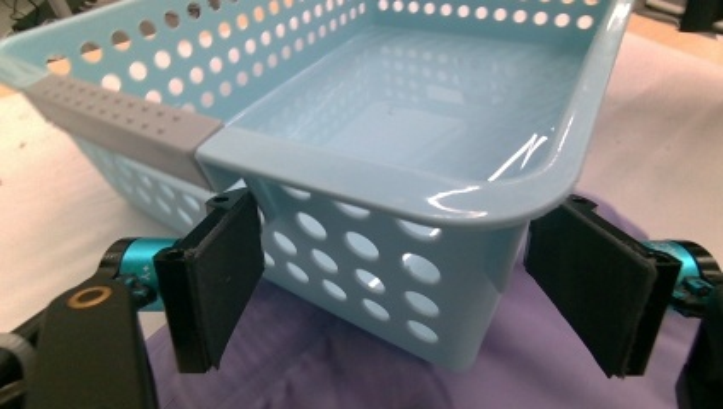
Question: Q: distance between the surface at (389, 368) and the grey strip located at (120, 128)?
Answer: Around 12.3cm.

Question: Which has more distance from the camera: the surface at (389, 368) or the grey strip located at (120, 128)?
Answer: The surface at (389, 368).

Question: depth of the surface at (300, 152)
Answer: Around 8.2cm.

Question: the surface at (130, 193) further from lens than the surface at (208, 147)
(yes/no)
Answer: Yes.

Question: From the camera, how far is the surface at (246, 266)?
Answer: Around 8.7cm.

